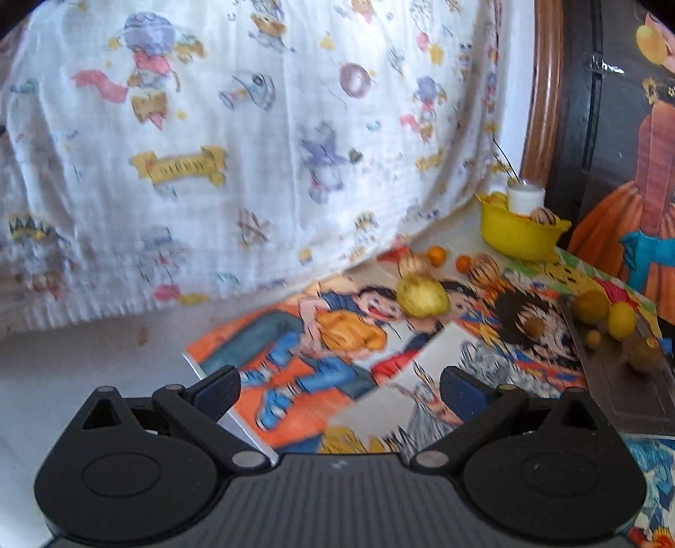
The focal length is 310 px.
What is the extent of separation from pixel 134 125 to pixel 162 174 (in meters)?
0.042

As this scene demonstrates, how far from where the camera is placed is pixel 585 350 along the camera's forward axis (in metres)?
0.330

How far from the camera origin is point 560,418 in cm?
6.4

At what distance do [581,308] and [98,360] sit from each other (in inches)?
24.33

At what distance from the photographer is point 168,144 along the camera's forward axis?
173 millimetres

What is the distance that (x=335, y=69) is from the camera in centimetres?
22.3

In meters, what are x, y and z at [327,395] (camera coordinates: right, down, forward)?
(-0.011, 0.085, 0.251)

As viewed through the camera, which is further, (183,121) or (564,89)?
(564,89)

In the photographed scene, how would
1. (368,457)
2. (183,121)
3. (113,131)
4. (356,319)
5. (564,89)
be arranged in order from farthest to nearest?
(564,89) > (356,319) > (183,121) > (113,131) > (368,457)

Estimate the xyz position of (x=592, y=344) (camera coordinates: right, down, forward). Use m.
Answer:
(0.349, 0.071, 0.324)

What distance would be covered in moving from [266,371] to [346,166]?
201 millimetres

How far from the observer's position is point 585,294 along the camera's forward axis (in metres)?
0.380

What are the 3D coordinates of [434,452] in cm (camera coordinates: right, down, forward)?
(2.1, 3.5, 6.0)

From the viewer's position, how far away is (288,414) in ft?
0.753

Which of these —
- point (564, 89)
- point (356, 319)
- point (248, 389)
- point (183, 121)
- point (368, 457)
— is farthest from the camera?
point (564, 89)

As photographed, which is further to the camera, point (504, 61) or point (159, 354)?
point (504, 61)

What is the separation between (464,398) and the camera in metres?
0.111

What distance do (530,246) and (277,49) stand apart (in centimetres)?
53.9

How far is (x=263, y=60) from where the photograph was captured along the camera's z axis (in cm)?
18.5

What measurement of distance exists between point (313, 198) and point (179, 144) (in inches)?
5.12

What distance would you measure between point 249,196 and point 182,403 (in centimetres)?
19.0

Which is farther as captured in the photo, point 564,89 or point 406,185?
point 564,89

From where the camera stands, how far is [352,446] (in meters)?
0.200
